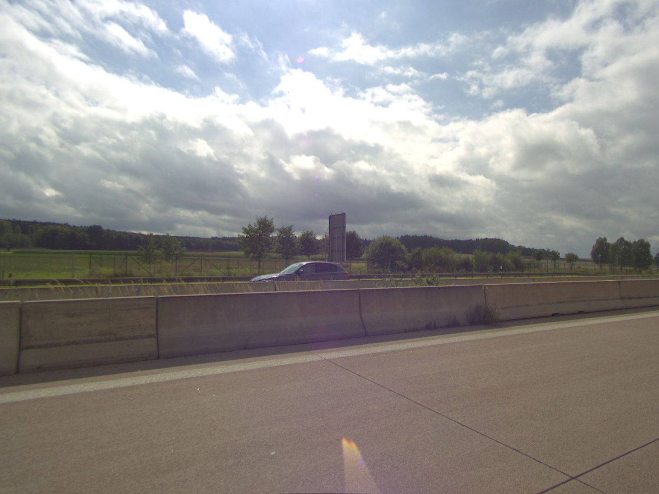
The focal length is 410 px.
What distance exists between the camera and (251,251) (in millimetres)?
56877

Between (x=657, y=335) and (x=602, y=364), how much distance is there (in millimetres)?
3267

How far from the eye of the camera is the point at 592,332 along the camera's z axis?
7828 millimetres

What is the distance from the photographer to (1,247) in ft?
90.0

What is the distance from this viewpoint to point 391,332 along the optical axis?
743cm

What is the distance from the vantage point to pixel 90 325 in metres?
5.31

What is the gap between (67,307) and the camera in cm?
521

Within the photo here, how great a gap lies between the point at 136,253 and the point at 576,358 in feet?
158

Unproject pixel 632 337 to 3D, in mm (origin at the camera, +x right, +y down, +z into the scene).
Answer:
(5449, 1573, 7340)

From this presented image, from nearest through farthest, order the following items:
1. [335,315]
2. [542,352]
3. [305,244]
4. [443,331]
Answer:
[542,352]
[335,315]
[443,331]
[305,244]

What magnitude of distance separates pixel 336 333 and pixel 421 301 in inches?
88.8

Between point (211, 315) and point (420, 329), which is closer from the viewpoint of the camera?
point (211, 315)

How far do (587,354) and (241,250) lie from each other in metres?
53.8

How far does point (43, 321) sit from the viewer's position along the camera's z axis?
5.06 metres

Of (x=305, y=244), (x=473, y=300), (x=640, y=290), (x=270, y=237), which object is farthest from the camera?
(x=305, y=244)

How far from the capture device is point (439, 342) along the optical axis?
6.72m

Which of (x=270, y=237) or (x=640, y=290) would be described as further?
(x=270, y=237)

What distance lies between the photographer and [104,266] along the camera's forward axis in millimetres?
35290

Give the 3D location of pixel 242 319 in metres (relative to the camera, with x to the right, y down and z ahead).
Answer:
(-1.37, 1.10, 6.35)

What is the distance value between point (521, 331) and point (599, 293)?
6073 mm

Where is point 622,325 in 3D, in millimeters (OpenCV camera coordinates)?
(6194, 1597, 8635)

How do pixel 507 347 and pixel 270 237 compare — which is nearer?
pixel 507 347

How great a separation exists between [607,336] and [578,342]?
830 mm
